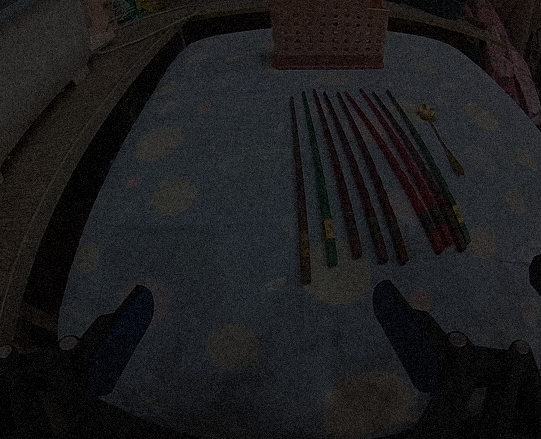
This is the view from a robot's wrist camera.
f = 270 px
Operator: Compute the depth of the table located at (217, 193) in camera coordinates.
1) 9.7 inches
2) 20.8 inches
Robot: 1
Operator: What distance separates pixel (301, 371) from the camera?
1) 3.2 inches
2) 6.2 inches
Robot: 2
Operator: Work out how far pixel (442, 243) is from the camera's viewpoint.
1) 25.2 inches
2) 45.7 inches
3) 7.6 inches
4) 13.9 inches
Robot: 3
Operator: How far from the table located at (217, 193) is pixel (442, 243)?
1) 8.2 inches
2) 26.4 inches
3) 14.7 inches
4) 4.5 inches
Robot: 1
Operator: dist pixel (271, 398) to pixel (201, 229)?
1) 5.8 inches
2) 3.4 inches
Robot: 1
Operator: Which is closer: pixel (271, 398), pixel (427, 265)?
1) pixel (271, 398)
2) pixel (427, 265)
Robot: 1
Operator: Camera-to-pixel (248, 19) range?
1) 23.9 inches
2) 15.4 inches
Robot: 1
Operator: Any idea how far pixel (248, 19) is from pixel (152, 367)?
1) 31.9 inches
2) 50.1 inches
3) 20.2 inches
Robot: 1
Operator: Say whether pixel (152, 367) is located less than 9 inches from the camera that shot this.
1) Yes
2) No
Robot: 1
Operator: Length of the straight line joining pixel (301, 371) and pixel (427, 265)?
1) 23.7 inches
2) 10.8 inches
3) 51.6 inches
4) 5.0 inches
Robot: 4
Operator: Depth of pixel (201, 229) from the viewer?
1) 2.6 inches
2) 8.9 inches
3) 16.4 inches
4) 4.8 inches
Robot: 2
